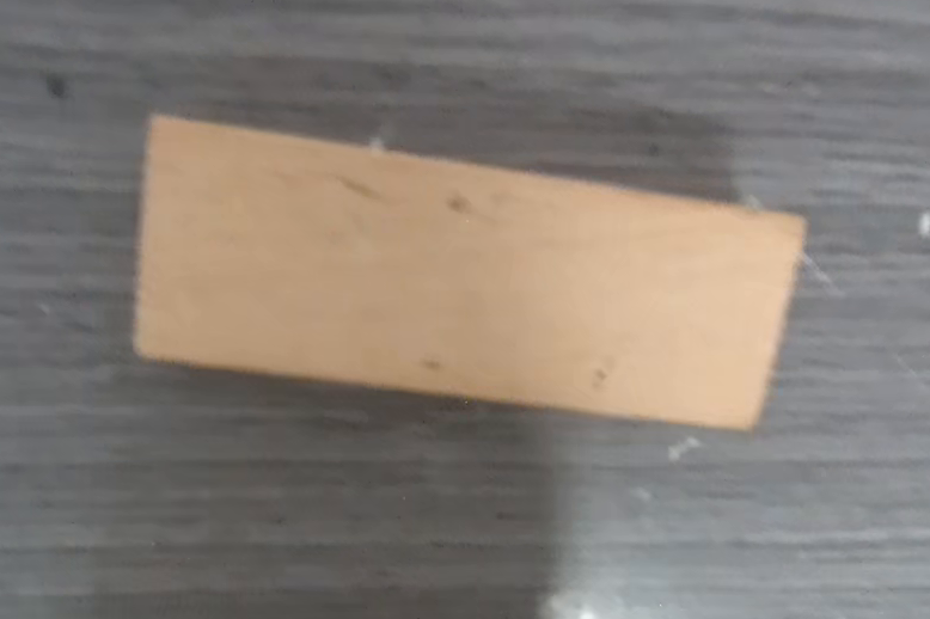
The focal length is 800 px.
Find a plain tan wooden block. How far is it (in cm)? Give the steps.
Pixel: (328, 263)
Edge pixels: (141, 235), (780, 332)
Span in the image = √((780 - 141)² + (332 - 235)²) = 646 px
Actual span ≈ 7.3 cm
Distance from the camera = focal length × actual span / span in the image = 800 × 7.3 / 646 = 9.0 cm
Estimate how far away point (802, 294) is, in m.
0.109
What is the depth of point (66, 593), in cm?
11.0
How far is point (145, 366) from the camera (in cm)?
10.4
